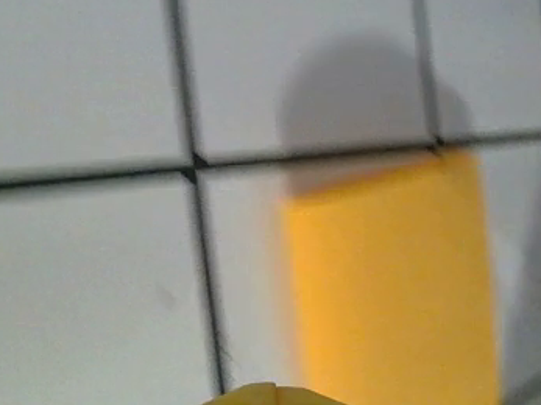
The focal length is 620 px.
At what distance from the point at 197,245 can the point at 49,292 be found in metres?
0.036

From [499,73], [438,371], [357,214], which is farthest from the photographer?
[499,73]

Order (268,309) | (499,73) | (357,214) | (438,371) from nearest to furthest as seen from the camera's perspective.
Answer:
(268,309) → (357,214) → (438,371) → (499,73)

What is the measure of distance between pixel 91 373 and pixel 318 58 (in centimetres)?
10.3

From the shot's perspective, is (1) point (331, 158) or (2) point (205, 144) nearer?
(2) point (205, 144)

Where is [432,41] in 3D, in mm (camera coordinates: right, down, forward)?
(56, -56, 212)

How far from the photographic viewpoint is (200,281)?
0.469ft

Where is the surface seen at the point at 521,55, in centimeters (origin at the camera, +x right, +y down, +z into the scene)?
(10.4, -6.1, 25.5)

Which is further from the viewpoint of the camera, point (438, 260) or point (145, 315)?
point (438, 260)

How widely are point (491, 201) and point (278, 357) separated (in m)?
0.118

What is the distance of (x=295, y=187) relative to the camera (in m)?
0.165

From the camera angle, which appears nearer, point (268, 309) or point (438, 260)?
point (268, 309)

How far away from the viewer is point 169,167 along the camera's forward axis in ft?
0.456

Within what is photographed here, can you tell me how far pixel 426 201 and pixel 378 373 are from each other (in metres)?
0.058

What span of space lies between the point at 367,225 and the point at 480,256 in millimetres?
65

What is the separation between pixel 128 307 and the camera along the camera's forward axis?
13.1 cm

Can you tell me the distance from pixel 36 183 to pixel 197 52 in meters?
0.050

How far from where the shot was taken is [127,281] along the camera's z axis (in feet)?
0.429

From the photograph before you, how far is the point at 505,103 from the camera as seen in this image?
9.63 inches

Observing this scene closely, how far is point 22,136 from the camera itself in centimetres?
11.7

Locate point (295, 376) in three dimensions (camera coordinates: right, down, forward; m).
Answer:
(0.006, 0.045, 0.161)

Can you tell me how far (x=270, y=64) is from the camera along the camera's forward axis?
0.161 meters

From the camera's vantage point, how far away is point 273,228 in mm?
159
